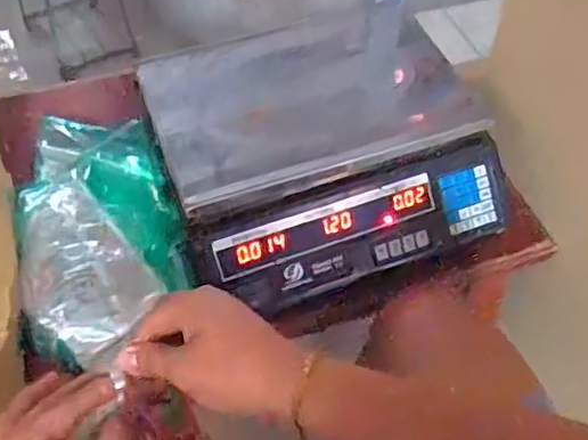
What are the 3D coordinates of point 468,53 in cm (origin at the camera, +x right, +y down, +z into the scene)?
(22.0, -21.0, 81.6)

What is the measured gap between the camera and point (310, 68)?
769 millimetres

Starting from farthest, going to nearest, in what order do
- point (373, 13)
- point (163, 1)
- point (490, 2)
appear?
point (163, 1), point (373, 13), point (490, 2)

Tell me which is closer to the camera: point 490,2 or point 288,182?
point 288,182

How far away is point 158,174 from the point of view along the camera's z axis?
703 millimetres

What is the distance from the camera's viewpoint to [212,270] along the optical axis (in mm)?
632

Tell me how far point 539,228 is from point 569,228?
3.6cm

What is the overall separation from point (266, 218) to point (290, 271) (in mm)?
60

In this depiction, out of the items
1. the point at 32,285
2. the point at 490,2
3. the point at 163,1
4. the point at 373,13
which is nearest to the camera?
the point at 32,285

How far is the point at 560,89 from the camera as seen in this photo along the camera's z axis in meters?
0.630

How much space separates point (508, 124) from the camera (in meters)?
0.707

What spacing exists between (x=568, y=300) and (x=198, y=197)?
0.422 meters

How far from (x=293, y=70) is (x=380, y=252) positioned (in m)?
0.246

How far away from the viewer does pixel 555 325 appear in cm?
74.6

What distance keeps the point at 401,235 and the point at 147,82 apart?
0.322 meters

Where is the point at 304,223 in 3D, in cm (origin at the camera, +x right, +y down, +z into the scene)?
(1.1, 0.4, 66.3)

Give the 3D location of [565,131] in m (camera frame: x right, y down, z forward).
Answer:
(0.269, -0.087, 0.641)

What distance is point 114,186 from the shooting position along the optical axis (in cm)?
70.5

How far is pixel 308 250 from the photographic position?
26.15 inches

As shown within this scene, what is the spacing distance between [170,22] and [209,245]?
0.625 m

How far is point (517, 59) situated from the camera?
664 millimetres

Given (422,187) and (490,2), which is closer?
(422,187)

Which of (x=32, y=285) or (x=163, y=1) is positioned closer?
(x=32, y=285)
